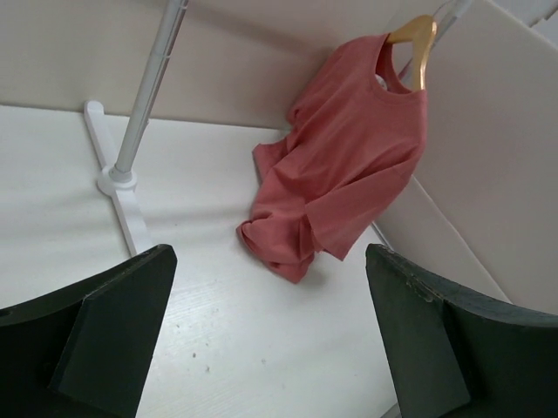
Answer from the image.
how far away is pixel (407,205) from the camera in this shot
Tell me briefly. The z-distance from the camera to pixel (407,205) is 89.3 centimetres.
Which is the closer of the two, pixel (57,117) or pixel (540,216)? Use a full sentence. In this photo, of pixel (57,117) and pixel (540,216), the one closer to the camera is pixel (57,117).
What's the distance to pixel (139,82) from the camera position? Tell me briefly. The z-distance from the camera to pixel (139,82) is 64.2 centimetres.
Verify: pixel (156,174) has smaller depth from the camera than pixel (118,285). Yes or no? no
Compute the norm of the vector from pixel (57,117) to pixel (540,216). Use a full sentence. The segment joining pixel (57,117) and pixel (540,216) has a length of 93.5 centimetres.
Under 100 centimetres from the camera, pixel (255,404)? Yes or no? yes
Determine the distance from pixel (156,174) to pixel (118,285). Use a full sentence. The real-world distance between pixel (156,174) and pixel (118,285) is approximately 56.7 centimetres.
